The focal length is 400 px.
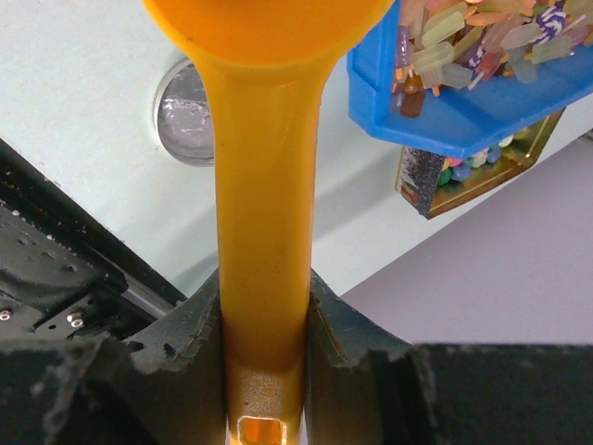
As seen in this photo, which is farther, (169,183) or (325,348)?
(169,183)

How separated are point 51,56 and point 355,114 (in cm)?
21.2

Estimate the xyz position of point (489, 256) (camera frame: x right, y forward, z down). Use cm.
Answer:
(31.7, 68.3, 5.6)

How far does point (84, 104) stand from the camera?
0.236 m

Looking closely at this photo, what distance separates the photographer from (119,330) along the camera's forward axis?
0.381 meters

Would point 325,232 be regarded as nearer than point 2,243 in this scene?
No

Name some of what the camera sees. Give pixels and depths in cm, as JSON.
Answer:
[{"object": "blue tray", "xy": [462, 121], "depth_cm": 29.8}, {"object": "orange scoop", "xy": [262, 185], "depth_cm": 8.5}]

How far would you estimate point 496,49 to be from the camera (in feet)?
0.983

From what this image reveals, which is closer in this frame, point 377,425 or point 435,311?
point 377,425

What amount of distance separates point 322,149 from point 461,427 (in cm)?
35.7

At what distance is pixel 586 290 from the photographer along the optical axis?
62.2 centimetres

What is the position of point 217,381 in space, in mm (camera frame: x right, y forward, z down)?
(-20, 99, 40)

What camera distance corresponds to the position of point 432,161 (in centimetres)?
40.8

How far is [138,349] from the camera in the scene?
0.228ft

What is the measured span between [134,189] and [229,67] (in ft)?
0.818

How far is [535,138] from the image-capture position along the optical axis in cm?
49.6

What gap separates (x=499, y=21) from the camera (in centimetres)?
28.3

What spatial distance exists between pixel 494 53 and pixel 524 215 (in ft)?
1.585
